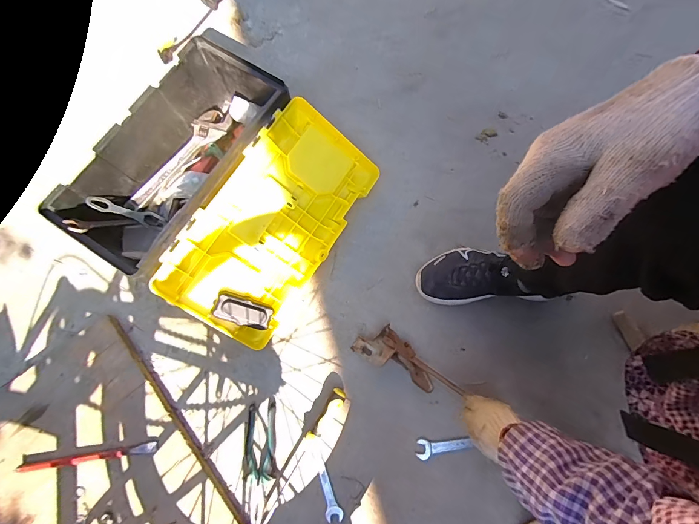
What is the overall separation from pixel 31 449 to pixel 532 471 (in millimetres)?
823

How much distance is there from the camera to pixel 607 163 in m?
0.21

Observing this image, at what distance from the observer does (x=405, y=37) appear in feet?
2.75

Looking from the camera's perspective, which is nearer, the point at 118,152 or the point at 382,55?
the point at 118,152

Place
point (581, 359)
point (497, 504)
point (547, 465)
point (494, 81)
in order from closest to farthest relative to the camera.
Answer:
point (547, 465) → point (497, 504) → point (581, 359) → point (494, 81)

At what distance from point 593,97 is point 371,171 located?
56.9 centimetres

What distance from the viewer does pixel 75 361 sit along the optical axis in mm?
657

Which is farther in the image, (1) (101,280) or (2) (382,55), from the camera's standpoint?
(2) (382,55)

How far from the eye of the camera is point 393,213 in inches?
29.03

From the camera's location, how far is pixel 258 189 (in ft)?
2.17

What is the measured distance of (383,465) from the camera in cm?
61.9

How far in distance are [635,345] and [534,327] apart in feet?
0.62

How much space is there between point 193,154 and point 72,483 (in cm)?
65.8

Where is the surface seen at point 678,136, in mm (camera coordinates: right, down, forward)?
(188, -72, 195)

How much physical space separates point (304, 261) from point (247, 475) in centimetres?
39.9

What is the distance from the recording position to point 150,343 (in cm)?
68.2

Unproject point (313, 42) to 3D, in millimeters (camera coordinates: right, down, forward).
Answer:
(-88, -544, 847)

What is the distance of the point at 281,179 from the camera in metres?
0.68

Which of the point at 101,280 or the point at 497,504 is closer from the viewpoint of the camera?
the point at 497,504

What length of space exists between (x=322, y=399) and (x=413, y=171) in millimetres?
510

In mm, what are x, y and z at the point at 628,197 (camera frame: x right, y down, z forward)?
(167, -39, 204)

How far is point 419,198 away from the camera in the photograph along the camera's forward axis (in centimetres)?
74.3

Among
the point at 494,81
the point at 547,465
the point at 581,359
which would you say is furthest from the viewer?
the point at 494,81
